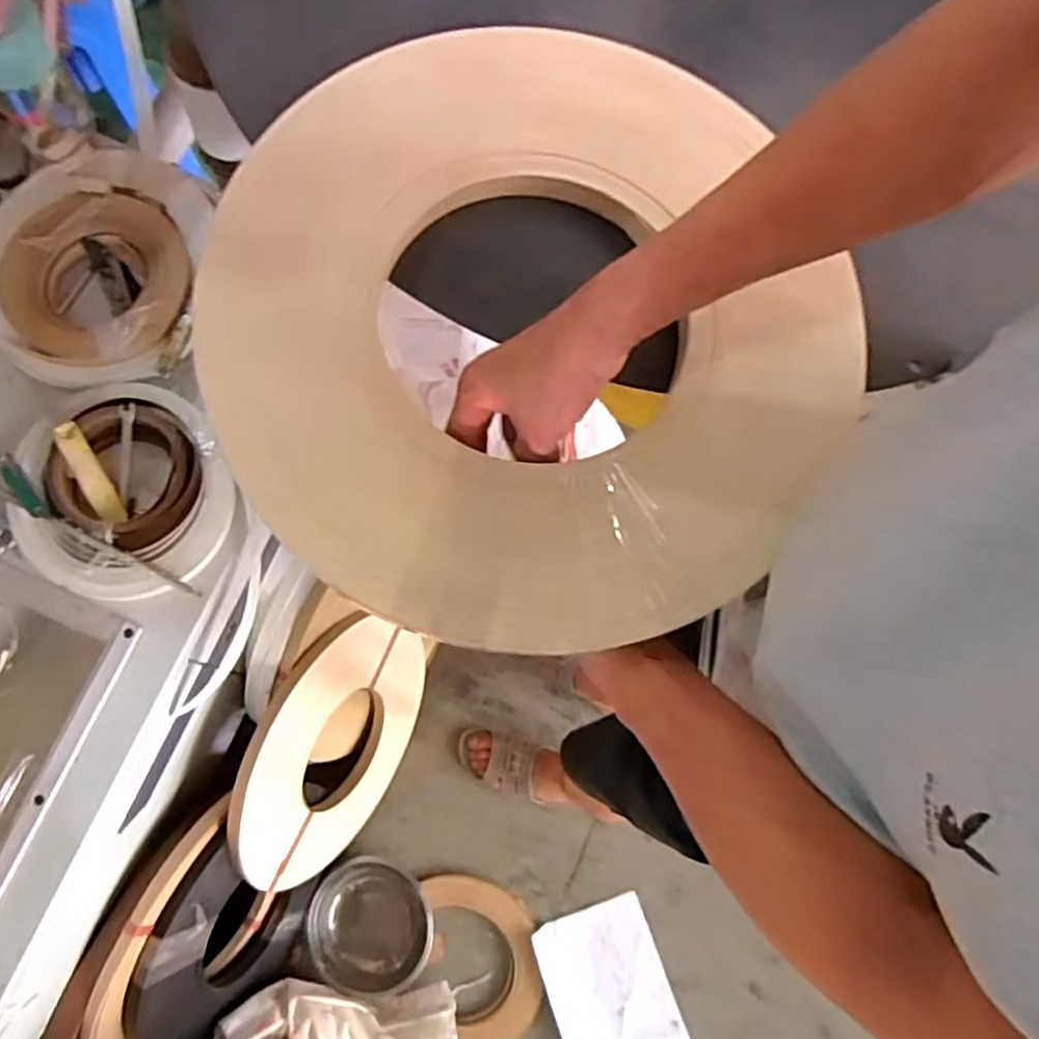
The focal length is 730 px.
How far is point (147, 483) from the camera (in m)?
0.722
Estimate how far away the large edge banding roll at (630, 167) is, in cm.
44.9
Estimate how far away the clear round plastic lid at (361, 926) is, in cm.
120.1
